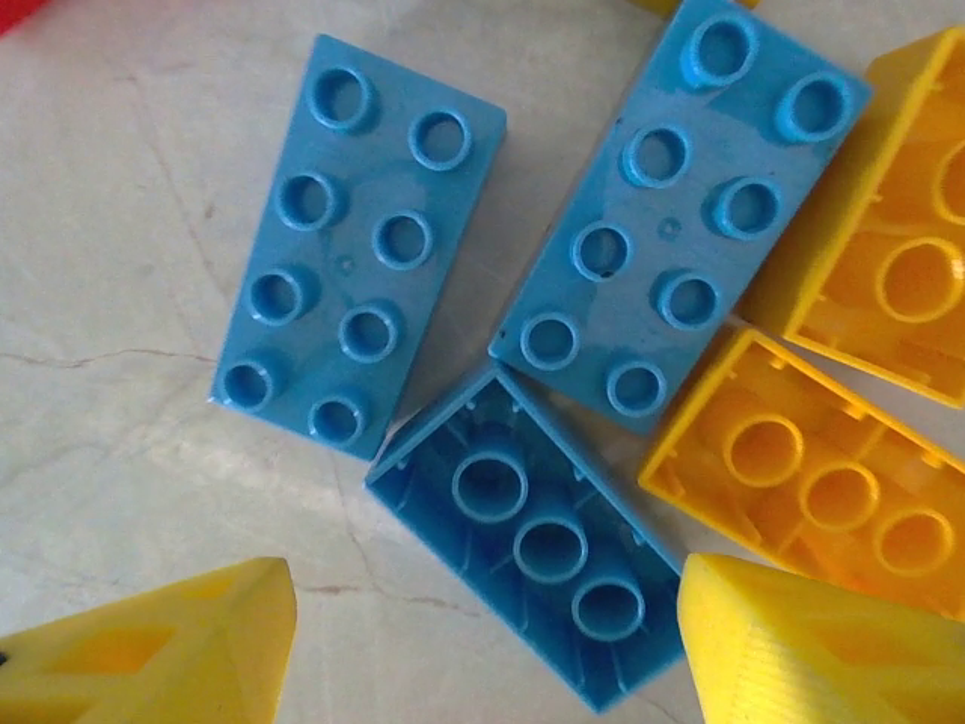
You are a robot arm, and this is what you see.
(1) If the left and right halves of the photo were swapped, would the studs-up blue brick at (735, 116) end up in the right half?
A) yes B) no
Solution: B) no
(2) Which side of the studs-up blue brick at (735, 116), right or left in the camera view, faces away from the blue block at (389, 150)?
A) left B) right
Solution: B) right
